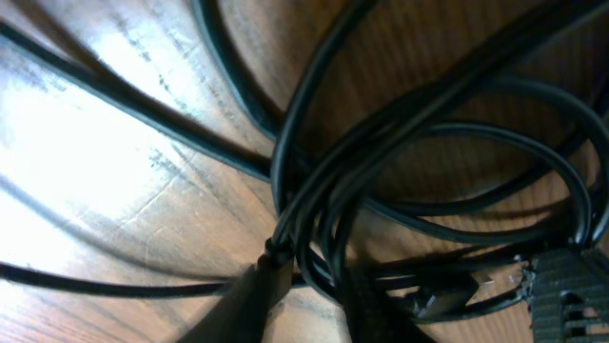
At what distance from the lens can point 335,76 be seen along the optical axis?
80 mm

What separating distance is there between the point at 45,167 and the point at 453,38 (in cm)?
11.7

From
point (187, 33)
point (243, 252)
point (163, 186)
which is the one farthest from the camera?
point (243, 252)

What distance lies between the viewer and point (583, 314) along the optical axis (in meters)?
0.101

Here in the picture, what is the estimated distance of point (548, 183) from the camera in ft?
0.360

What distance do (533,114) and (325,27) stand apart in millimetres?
68

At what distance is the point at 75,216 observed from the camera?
0.326 ft

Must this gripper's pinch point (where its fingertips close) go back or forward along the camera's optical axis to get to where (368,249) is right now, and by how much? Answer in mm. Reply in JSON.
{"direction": "forward", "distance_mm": 27}

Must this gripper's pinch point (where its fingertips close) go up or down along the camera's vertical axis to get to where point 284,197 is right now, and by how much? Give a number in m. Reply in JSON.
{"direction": "up", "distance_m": 0.026}

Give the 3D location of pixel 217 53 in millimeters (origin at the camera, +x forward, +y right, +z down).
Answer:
(73, -21, -28)

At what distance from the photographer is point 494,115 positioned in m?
0.091

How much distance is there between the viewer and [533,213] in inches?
4.68

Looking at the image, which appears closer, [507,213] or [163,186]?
[163,186]

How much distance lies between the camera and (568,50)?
0.082 metres

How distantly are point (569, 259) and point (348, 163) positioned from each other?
8.7cm

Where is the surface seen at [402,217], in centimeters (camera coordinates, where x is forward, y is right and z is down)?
(10.6, 3.3, 1.6)

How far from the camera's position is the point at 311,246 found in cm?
10.7

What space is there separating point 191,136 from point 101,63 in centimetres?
2.7

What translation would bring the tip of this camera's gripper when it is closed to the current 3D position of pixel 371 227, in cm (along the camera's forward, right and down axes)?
(2.0, 2.5, -1.3)

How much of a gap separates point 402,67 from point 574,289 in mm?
95

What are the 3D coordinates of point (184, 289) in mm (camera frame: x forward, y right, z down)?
(124, -50, 47)

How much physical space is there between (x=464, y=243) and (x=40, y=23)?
141 mm

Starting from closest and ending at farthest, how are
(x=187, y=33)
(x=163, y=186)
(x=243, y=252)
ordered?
(x=187, y=33) < (x=163, y=186) < (x=243, y=252)

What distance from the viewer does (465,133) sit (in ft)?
0.290

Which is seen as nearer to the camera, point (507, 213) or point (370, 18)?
point (370, 18)

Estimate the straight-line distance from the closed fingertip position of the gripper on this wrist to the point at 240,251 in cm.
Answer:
3.2
